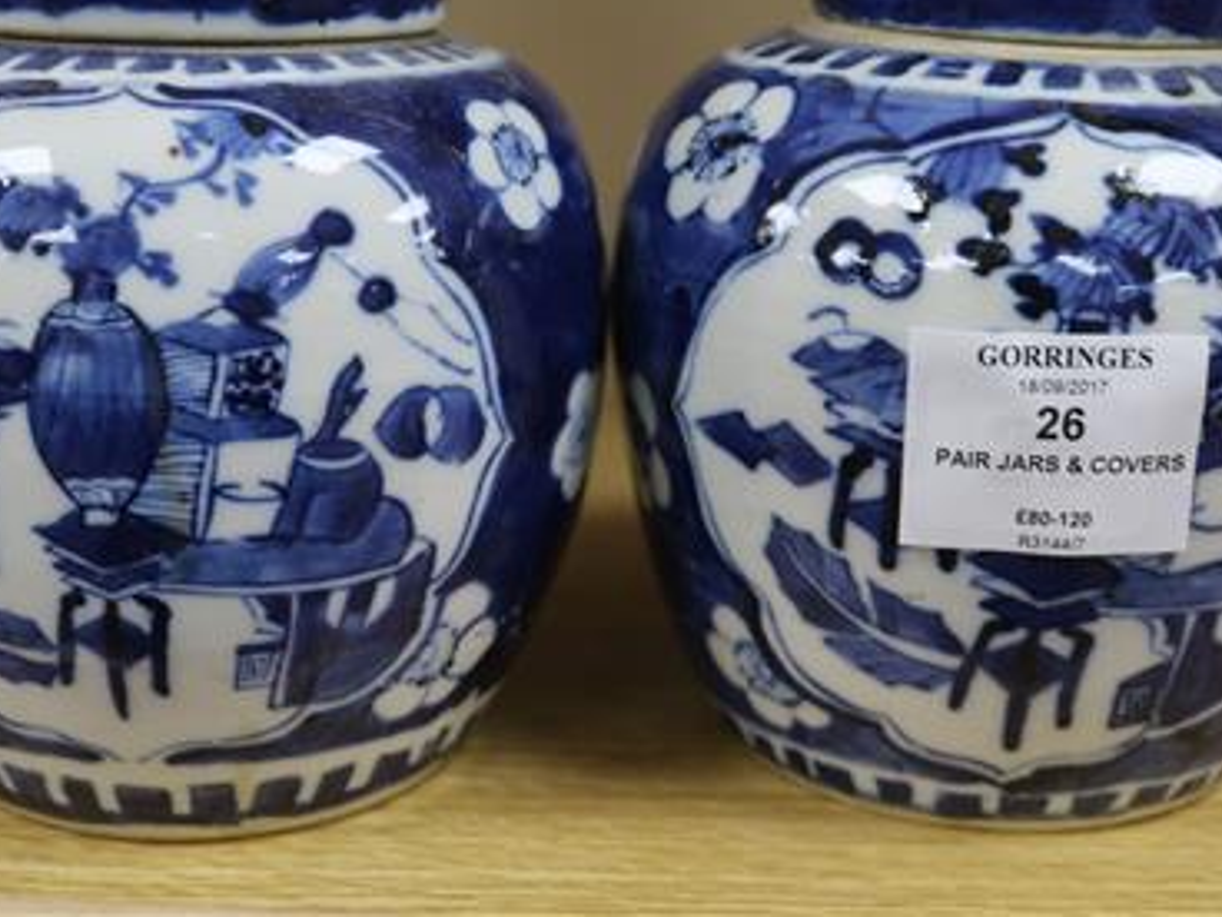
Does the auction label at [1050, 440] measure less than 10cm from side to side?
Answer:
yes
